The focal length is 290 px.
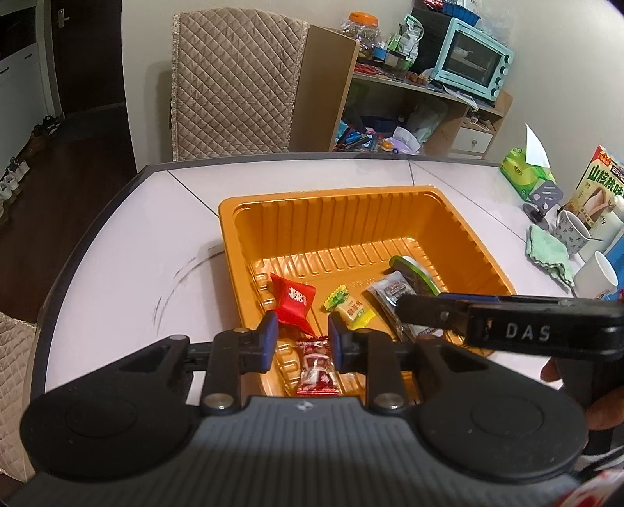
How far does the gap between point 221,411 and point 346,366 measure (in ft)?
0.180

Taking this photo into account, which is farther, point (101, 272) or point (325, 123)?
point (325, 123)

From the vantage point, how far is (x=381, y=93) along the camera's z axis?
1.245 meters

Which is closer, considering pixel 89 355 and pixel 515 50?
pixel 89 355

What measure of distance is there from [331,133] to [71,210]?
55.47 inches

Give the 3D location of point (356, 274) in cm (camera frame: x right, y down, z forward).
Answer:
(5.7, 3.0, 31.8)

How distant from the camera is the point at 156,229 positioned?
1.025 feet

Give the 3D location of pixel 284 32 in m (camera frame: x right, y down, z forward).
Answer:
(-0.066, -0.699, 0.761)

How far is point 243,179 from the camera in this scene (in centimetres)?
40.0

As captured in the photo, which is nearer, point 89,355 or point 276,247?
point 89,355

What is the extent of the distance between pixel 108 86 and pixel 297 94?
78.27 inches

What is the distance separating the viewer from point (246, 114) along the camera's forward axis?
93.0cm

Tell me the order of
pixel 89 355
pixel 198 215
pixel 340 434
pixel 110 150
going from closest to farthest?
pixel 340 434 → pixel 89 355 → pixel 198 215 → pixel 110 150

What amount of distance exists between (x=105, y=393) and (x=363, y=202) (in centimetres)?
29.8

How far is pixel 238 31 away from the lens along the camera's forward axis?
71.8 centimetres

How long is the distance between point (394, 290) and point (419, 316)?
0.372 ft

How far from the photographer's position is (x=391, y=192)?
1.063 ft

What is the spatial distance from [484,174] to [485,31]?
943 millimetres

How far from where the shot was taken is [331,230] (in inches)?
12.62

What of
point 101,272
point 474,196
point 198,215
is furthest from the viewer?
point 474,196

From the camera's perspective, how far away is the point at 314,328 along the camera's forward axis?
0.265 metres

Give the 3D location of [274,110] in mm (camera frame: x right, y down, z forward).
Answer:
(-108, -485, 954)

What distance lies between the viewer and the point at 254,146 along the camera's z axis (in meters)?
1.030
